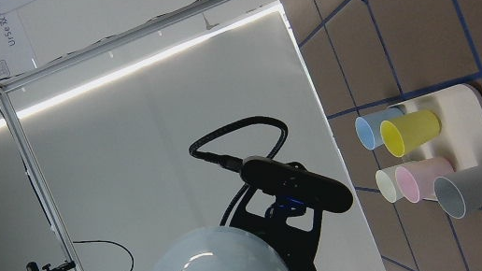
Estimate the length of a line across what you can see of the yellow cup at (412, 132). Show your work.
Physical span ≈ 6.1 cm
Edge pixels: (405, 115), (417, 145)
Span in pixels = √((417 − 405)² + (145 − 115)²) = 32 px
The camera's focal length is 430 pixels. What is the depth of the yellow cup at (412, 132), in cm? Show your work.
Depth = focal length × physical span ÷ span in pixels = 430 × 6.1 ÷ 32 = 82.0 cm
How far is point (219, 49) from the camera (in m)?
2.41
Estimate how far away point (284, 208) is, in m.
0.34
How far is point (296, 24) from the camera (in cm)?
130.8
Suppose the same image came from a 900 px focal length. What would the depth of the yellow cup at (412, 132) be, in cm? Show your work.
Depth = focal length × physical span ÷ span in pixels = 900 × 6.1 ÷ 32 = 171.6 cm
